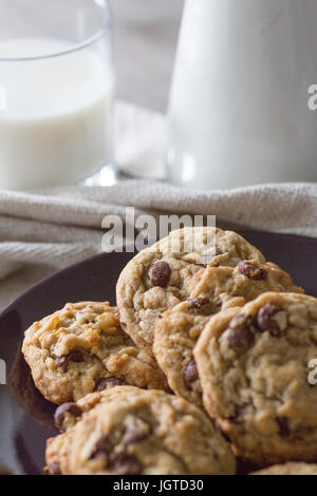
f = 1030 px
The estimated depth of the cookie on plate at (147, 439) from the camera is 38.1 cm.
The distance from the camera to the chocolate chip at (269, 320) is 40.0 cm.
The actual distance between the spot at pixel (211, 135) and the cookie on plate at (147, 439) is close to 24.9 cm.
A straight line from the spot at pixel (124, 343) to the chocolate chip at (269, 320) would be 8.2 cm long.
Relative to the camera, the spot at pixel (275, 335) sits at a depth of 40.2 cm.
